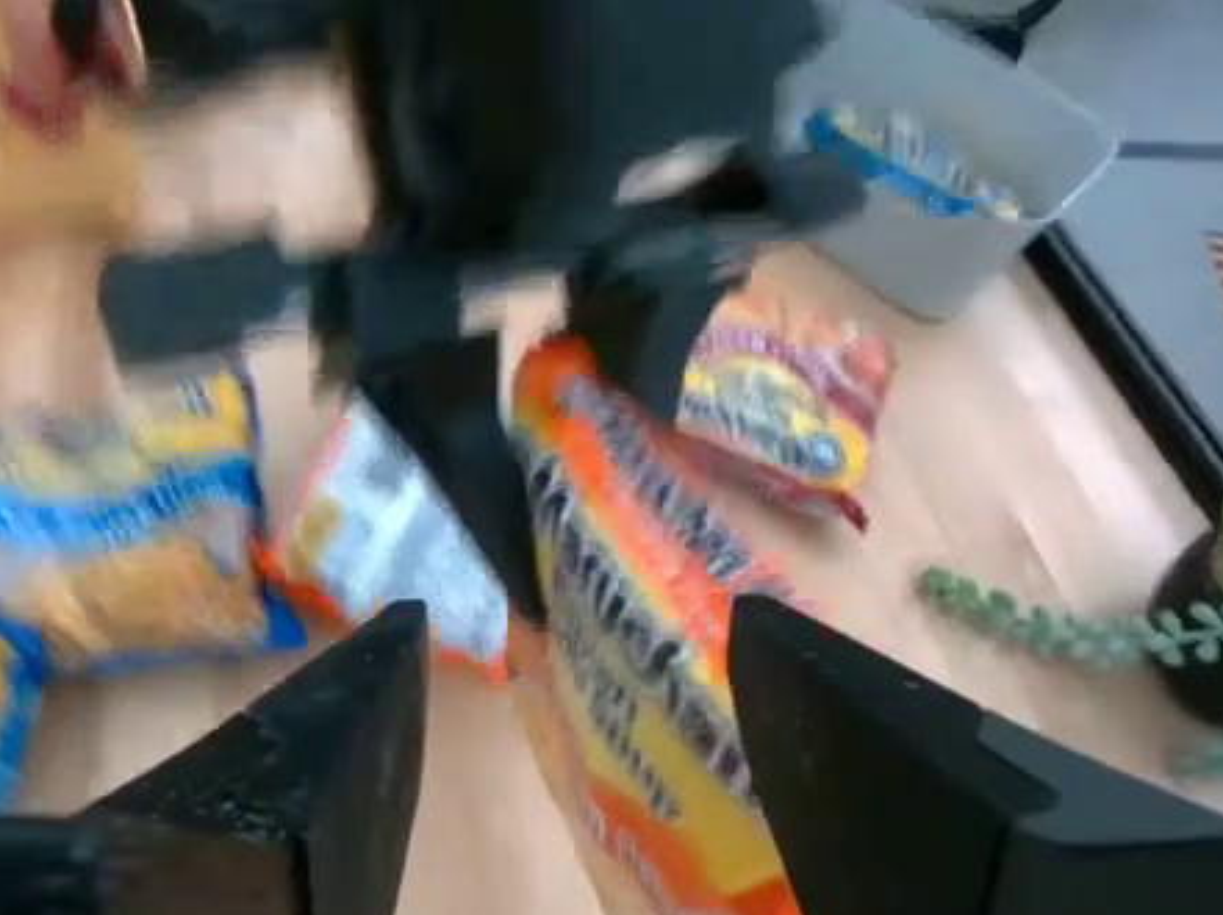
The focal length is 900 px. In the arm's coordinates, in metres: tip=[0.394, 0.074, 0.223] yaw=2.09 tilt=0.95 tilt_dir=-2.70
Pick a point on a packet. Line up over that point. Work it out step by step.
Packet: pixel (639, 641)
Going straight down, the gripper lands at: (443, 912)
Offset right in the picture ≈ 0.020 m
Offset up in the picture ≈ 0.017 m
Picture right, in the arm's axes = (cos(yaw), sin(yaw)) = (cos(2.09), sin(2.09)) = (-0.496, 0.868)
Picture up, in the arm's axes = (-sin(yaw), cos(yaw)) = (-0.868, -0.496)
Move = offset right × picture right + offset up × picture up = 0.020 × (-0.496, 0.868) + 0.017 × (-0.868, -0.496) = (-0.025, 0.009) m
New position = tip + move = (0.394, 0.074) + (-0.025, 0.009) = (0.369, 0.083) m
Length of the move = √((-0.025)² + 0.009²) = 0.027 m
Lined up to begin with (within 0.02 m)? 0.027 ≥ 0.02, so no
